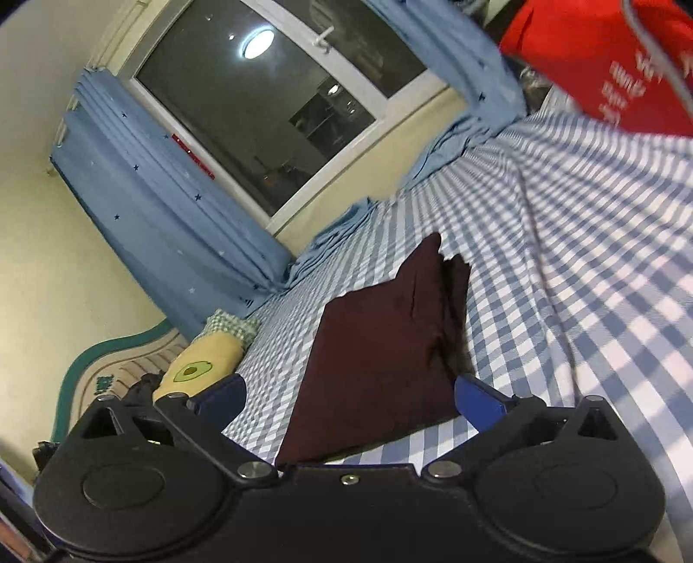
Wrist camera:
the spot at pixel (x=81, y=369) z distance from camera (feet) = 4
distance camera to the spot at pixel (x=202, y=283) (feet) = 6
the spot at pixel (x=246, y=291) depth (feet) = 6
the spot at pixel (x=224, y=351) depth (from camera) (feet) = 4
the spot at pixel (x=96, y=220) depth (from camera) (feet) = 5
